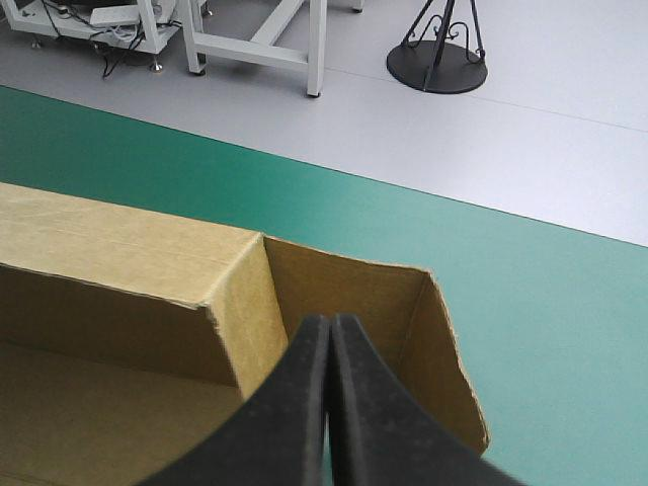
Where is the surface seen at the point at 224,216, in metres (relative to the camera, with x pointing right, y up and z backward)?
(-0.124, 0.004, -0.630)

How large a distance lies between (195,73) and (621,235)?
1.659 metres

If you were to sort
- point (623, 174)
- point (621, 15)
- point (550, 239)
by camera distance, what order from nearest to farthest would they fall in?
point (550, 239) < point (623, 174) < point (621, 15)

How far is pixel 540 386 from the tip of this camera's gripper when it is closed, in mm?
439

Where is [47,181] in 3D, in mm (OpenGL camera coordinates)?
(-361, 50, -661)

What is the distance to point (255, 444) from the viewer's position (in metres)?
0.068

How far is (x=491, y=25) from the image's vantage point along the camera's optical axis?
8.236 feet

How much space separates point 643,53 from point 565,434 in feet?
8.177

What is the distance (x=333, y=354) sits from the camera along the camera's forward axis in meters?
0.100

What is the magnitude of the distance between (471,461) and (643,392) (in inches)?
20.94

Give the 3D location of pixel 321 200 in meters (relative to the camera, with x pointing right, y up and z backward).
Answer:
(-0.002, 0.025, -0.659)

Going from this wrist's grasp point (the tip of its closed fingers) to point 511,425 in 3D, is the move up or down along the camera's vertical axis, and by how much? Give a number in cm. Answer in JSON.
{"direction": "down", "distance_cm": 15.5}

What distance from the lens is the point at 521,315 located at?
545 millimetres

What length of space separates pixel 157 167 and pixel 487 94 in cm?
167.7

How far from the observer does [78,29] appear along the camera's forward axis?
2.003 meters

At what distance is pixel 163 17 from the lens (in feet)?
6.659

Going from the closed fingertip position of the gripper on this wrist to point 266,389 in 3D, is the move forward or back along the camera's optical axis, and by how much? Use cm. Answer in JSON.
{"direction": "back", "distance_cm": 3.8}

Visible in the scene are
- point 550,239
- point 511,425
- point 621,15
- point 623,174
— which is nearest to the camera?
point 511,425

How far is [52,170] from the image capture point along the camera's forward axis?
67.8cm

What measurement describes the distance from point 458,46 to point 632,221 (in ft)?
3.802

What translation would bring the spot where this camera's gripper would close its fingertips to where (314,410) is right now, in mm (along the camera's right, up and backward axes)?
(-3, 2, 43)

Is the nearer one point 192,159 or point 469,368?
point 469,368

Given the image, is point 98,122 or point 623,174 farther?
point 623,174

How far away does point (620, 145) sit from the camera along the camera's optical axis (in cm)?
182.5

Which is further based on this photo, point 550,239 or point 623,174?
point 623,174

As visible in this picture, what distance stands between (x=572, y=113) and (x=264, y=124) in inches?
46.94

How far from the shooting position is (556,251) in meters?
0.616
